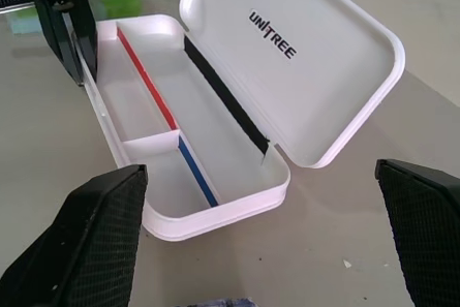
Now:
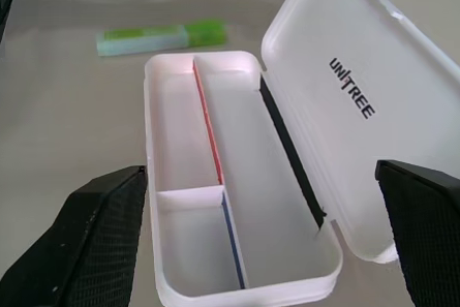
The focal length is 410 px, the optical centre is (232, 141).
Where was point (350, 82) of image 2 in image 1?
[271, 30]
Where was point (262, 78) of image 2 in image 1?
[186, 37]
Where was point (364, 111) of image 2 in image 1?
[287, 52]
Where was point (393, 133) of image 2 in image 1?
[314, 66]
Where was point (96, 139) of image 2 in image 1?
[40, 109]
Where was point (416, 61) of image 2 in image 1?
[324, 7]
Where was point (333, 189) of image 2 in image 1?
[270, 120]
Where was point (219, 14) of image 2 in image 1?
out of view
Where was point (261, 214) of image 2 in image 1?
[212, 151]
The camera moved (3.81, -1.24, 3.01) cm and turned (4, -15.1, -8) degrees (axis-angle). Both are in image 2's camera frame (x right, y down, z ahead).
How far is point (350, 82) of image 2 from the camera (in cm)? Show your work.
Same point in image 1: (271, 30)
Lens distortion: small
Without the rotation = (271, 30) rotated by (-4, 15.1, 8) degrees = (398, 69)
Disparity in x = 398 - 350 = 48 px
Pixels from centre = 398 - 232 = 166 px
Depth = (focal length × move right - pixels from centre × move ahead) / disparity = (410 × 3.81 - 166 × 3.01) / 48 = (1562.1 - 499.66) / 48 = 1062.44 / 48 = 22.1 cm
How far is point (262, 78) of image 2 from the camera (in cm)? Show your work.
Same point in image 1: (186, 37)
Lens distortion: small
Without the rotation = (186, 37) rotated by (-4, 15.1, 8) degrees = (307, 68)
Disparity in x = 307 - 262 = 45 px
Pixels from centre = 307 - 232 = 75 px
Depth = (focal length × move right - pixels from centre × move ahead) / disparity = (410 × 3.81 - 75 × 3.01) / 45 = (1562.1 - 225.75) / 45 = 1336.35 / 45 = 29.7 cm
